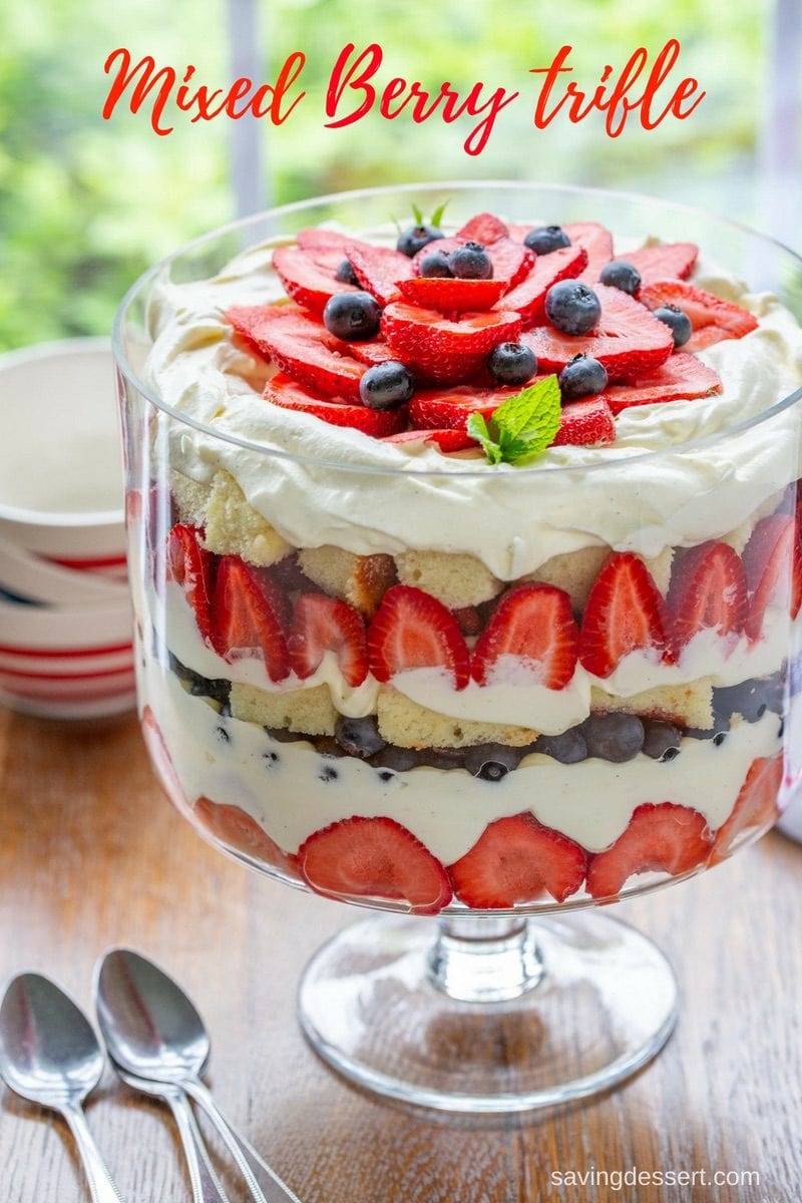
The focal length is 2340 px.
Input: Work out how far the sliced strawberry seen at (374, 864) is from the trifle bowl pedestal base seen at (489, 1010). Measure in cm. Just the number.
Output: 14.1
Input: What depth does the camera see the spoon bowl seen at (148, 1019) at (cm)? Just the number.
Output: 77.8
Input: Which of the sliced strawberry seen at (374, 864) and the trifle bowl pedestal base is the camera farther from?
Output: trifle bowl pedestal base
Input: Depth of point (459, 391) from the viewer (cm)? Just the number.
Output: 70.3
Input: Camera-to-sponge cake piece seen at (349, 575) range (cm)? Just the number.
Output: 64.7
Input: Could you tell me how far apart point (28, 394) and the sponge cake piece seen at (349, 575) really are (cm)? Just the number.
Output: 37.2
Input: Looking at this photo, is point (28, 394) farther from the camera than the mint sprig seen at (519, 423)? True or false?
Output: true
